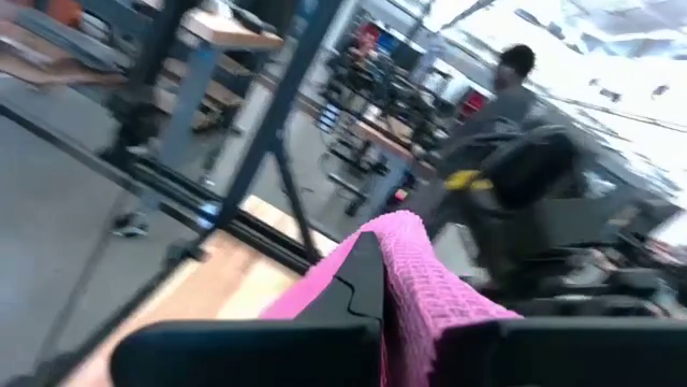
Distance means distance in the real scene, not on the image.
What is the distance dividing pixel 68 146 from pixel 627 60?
17.700 ft

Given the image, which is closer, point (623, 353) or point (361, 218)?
point (623, 353)

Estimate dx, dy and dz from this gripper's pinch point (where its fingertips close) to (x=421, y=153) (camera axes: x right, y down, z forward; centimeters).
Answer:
(48.1, -26.0, 206.4)

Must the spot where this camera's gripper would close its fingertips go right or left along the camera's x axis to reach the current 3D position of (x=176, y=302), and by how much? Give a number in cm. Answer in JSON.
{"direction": "left", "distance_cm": 25.9}

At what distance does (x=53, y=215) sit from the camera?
1425mm

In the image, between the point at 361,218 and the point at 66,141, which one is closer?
the point at 66,141

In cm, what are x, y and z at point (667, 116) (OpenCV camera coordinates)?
(359.9, -83.3, 381.7)

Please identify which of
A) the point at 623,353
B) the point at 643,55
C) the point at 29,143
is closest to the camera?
the point at 623,353

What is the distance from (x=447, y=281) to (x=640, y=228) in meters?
4.435

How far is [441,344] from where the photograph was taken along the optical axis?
0.179 feet

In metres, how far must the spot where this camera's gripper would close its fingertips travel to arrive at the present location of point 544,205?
0.195

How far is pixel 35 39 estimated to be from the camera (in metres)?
1.560

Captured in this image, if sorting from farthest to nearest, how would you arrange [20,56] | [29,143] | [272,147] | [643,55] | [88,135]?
1. [643,55]
2. [88,135]
3. [29,143]
4. [20,56]
5. [272,147]

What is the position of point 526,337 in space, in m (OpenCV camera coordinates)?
(0.019, 0.015, 0.035)

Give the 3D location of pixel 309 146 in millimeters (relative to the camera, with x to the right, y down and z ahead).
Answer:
(-347, -478, 3687)

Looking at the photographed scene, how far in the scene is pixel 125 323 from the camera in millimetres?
451

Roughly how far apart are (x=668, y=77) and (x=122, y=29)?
16.839ft

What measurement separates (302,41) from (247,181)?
0.272 meters

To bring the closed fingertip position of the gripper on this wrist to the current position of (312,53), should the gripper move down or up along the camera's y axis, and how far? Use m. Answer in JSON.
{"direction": "up", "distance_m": 0.245}

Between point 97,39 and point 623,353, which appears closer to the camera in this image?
point 623,353

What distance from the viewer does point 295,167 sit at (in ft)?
10.368

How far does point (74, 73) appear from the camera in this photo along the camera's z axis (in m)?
1.562

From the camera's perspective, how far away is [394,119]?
8.335 ft

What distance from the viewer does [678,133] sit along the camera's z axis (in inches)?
147.37

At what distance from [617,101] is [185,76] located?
487.4 cm

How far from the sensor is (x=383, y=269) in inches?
3.27

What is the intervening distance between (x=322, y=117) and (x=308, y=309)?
2198 mm
